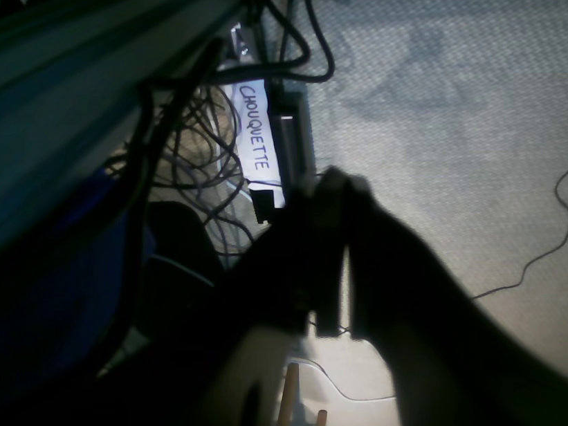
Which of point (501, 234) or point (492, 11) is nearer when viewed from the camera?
point (492, 11)

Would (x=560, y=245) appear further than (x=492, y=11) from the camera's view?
Yes

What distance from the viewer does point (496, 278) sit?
0.77m

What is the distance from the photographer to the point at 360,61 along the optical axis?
0.56m

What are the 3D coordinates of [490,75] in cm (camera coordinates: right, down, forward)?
(31.1, -20.9, 54.0)

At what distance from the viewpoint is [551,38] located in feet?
1.64

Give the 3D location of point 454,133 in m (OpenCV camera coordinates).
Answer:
(0.284, -0.132, 0.600)

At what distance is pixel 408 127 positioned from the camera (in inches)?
23.90

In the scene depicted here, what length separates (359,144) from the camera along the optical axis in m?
0.64

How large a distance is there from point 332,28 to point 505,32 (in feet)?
0.81

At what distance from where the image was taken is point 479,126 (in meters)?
0.59

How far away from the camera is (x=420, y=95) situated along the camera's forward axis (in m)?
0.57

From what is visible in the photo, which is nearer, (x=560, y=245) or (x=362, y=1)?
(x=362, y=1)

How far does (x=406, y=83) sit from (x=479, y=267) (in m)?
0.43

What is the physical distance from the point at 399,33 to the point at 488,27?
0.12 m

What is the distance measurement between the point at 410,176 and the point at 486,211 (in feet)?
0.56

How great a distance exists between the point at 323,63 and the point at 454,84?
7.99 inches

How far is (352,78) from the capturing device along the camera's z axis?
57.6 centimetres

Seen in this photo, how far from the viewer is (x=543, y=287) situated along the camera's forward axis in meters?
0.76

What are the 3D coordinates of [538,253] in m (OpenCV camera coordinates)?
(0.526, 0.083, 0.714)

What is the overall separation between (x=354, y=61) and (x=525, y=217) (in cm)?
44.2
